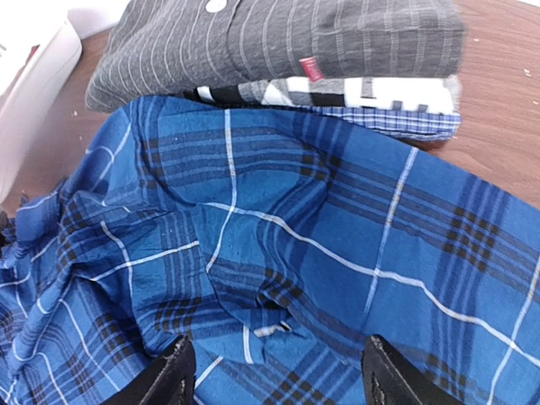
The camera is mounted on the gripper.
The spot at pixel (467,77) is less than 30 cm from camera, true? True or false?
True

The spot at pixel (448,100) is less than 30 cm from camera, true? True or false?
True

The spot at pixel (267,56) is less than 5.7 cm from camera, true? True or false?
False

The spot at pixel (433,196) is less than 8 cm from camera, true? True or false?
False

The spot at pixel (455,363) is less than 23 cm from camera, true? True or false?
True

The spot at pixel (428,270) is less than 7 cm from camera, true? True or false?
False

Depth to the spot at pixel (184,344), please. Reply in plain English.
Its depth is about 8.5 cm.

The spot at pixel (467,77) from the spot at pixel (184,344), distance? Reply in plain English.
It comes to 27.2 cm.

